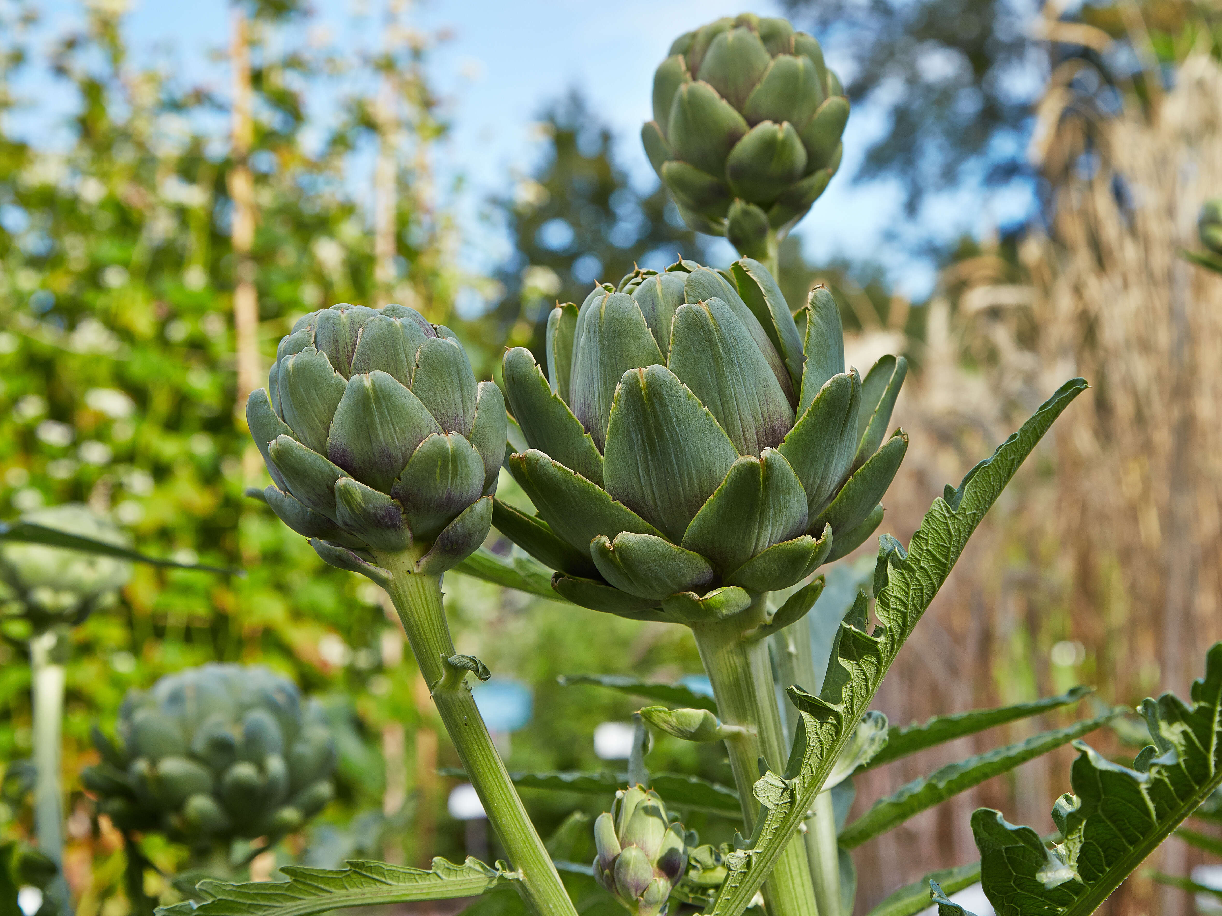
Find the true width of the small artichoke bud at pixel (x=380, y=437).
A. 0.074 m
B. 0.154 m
A. 0.074 m
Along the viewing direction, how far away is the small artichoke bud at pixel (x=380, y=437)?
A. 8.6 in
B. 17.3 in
B. 17.3 in
